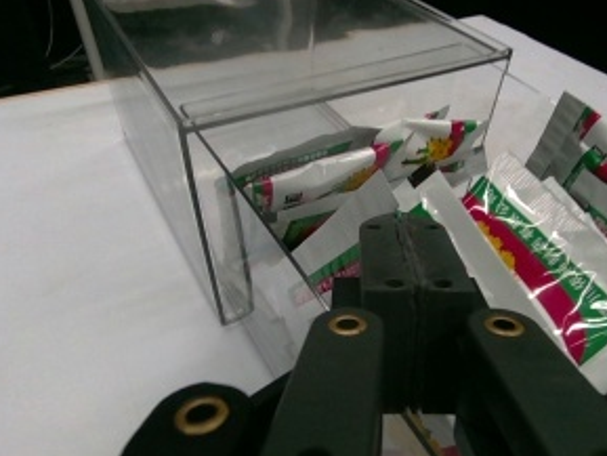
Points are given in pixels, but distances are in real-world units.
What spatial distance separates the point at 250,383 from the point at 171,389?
34mm

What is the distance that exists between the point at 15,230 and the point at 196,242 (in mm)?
136

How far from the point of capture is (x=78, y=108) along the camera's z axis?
0.368 metres

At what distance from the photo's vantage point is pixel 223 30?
0.318m

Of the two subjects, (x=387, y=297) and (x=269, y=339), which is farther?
(x=269, y=339)

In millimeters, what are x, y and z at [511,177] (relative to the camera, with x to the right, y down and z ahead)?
(64, -15, 133)

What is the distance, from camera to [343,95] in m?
0.171

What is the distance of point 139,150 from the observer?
28.1 centimetres

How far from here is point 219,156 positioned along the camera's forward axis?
16.1 cm

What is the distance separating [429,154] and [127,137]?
215 mm

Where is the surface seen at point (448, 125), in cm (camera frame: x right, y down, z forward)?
(6.9, -4.9, 21.1)

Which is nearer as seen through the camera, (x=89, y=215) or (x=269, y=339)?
(x=269, y=339)

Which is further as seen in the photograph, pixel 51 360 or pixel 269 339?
pixel 51 360

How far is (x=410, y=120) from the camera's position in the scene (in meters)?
0.205

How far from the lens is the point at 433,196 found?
0.416 ft

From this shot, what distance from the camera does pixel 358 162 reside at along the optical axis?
0.588 ft

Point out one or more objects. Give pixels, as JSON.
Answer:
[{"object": "clear plastic box", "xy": [225, 152]}]

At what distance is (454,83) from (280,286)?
12.6cm
